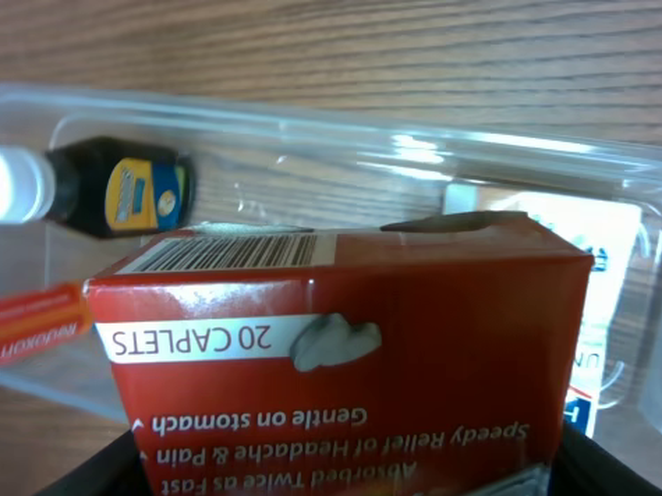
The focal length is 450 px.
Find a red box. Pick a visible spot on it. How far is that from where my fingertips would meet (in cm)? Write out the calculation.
Where the fingertips would meet: at (351, 415), depth ≈ 9.5 cm
Red box: at (343, 361), depth ≈ 5.9 cm
Forward = object depth - fingertip depth = 5.9 - 9.5 = -3.6 cm
Right of the fingertips ≈ -0.1 cm
Down from the fingertips ≈ -2.0 cm
Distance = √(forward² + right² + down²) = √((-3.6)² + (-0.1)² + (-2.0)²) = 4.1 cm
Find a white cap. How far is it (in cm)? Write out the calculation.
Position in the image: (2, 176)
Edges: (3, 145), (3, 222)
Apparent size = 222 - 145 = 77 px
Physical size ≈ 3.0 cm
Distance from the camera = focal length · physical size / apparent size = 450 · 3.0 / 77 = 17.5 cm
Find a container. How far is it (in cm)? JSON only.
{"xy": [303, 167], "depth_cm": 26.2}
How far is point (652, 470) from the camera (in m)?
0.234
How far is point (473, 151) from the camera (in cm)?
23.9
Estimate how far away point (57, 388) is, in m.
0.321
